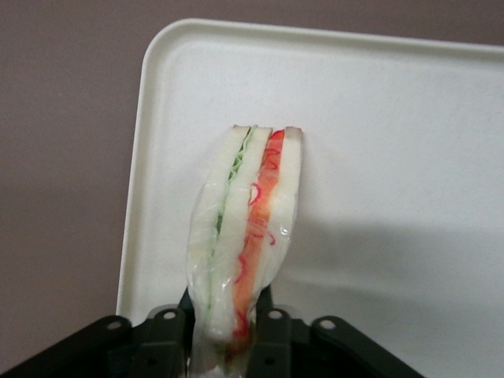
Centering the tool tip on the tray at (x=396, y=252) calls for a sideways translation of 0.108 metres right.
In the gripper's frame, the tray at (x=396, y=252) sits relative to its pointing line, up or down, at 0.006 metres up.
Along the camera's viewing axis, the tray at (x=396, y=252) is 0.203 metres out.
